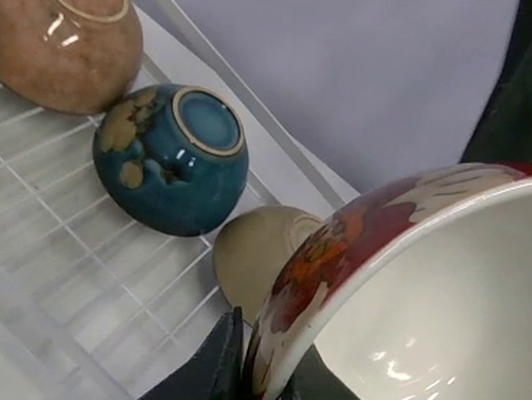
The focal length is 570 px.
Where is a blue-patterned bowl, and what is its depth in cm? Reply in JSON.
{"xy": [169, 146], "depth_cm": 38.9}
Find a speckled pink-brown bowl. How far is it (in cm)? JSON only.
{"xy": [51, 19], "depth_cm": 37.2}
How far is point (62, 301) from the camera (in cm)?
40.1
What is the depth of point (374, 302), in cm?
16.6
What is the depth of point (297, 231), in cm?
43.4
